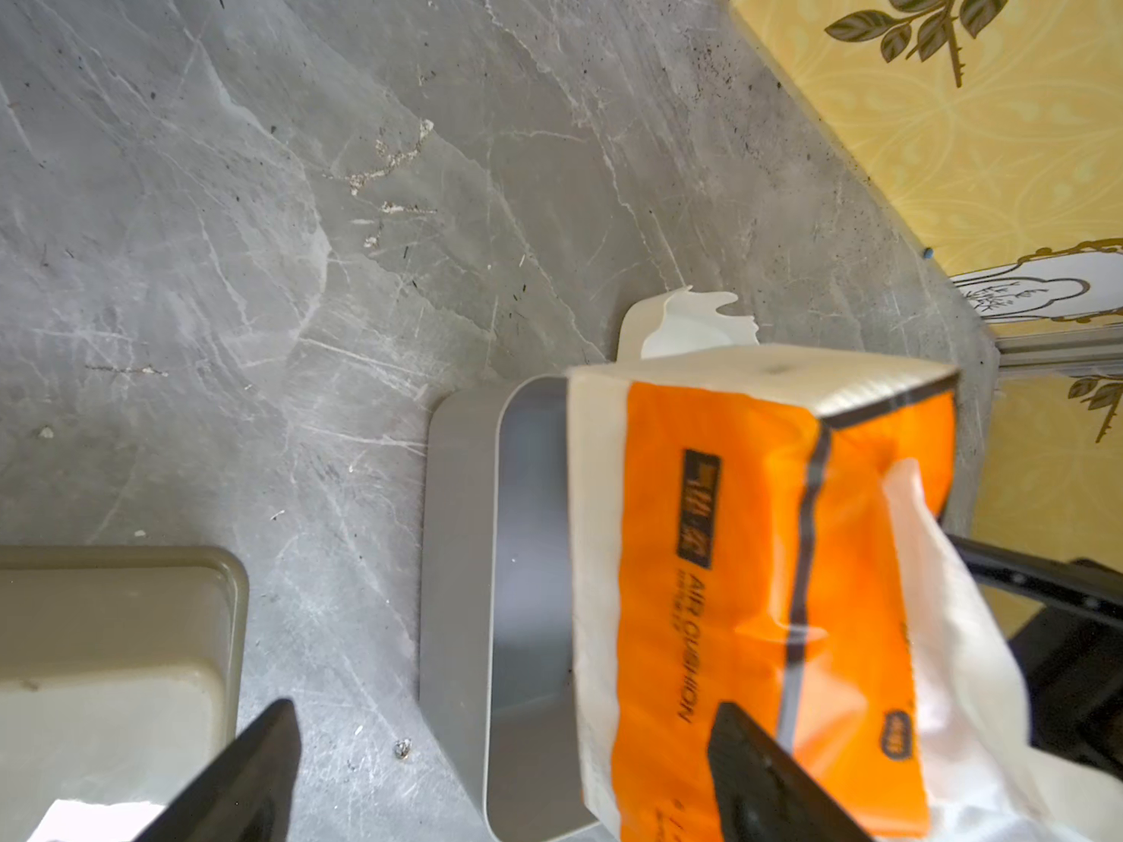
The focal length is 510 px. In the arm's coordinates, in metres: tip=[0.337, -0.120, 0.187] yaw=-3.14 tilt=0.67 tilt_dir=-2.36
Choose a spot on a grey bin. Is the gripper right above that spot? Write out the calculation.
Grey bin: at (510, 656)
Spot straight below the gripper: (317, 548)
Gap right in the picture ≈ 0.111 m
Gap up in the picture ≈ -0.073 m
Picture right, in the arm's axes = (cos(yaw), sin(yaw)) = (cos(-3.14), sin(-3.14)) = (-1.000, -0.002)
Picture up, in the arm's axes = (-sin(yaw), cos(yaw)) = (0.002, -1.000)
Move = gap right · picture right + gap up · picture up = 0.111 · (-1.000, -0.002) + (-0.073) · (0.002, -1.000) = (-0.111, 0.073) m
Goal = tip + move = (0.337, -0.120) + (-0.111, 0.073) = (0.226, -0.047) m
Distance to move = √((-0.111)² + 0.073²) = 0.133 m
Lined up (within 0.02 m)? 0.133 ≥ 0.02, so no
